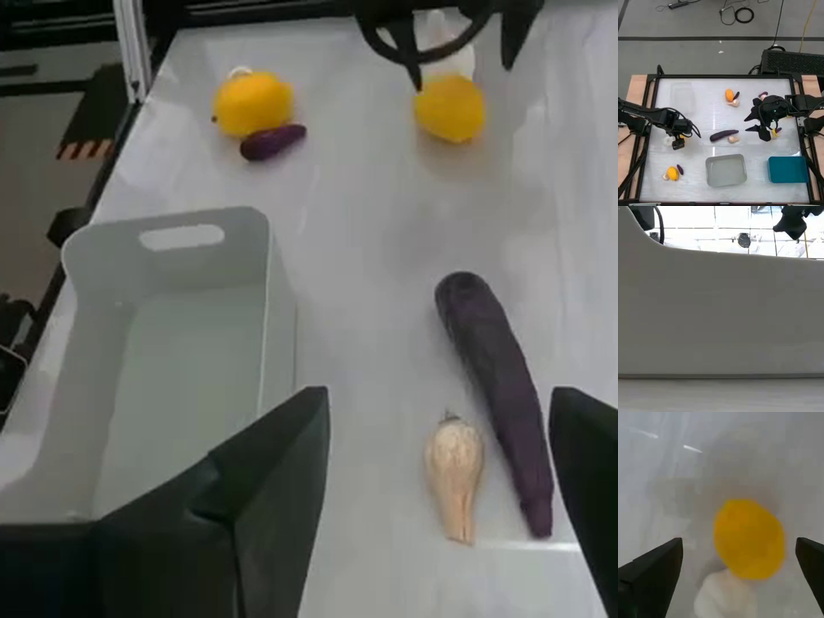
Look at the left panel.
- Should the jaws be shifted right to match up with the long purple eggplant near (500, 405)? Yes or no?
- yes
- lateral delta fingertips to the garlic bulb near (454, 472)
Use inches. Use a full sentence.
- The side-to-side move that centers the gripper on the garlic bulb near (454, 472) is 0.9 in to the right.
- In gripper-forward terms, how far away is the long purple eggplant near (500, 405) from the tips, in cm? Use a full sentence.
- For the fingertips to be even with the long purple eggplant near (500, 405), the arm must advance 18.7 cm.
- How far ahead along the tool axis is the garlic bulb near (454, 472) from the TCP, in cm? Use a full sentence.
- Only counting the approach direction, the garlic bulb near (454, 472) is forward of the fingertip plane by 15.8 cm.
